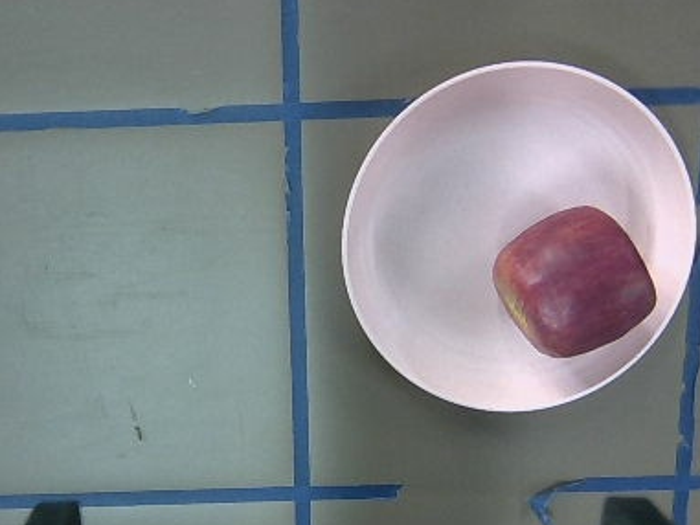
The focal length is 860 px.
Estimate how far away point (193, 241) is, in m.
0.501
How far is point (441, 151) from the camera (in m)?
0.481
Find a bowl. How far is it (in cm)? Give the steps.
Position in the image: (509, 144)
Endpoints: (342, 235), (695, 235)
Span in pixels = 695 - 342 = 353 px
Real span ~ 19.3 cm
Distance from the camera = focal length * real span / span in pixels = 860 * 19.3 / 353 = 47.0 cm
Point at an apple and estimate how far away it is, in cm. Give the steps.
Position in the image: (575, 285)
Endpoints: (511, 318), (634, 248)
Span in pixels = sqrt((634 - 511)**2 + (318 - 248)**2) = 142 px
Real span ~ 6.9 cm
Distance from the camera = focal length * real span / span in pixels = 860 * 6.9 / 142 = 41.8 cm
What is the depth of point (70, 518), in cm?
13.7
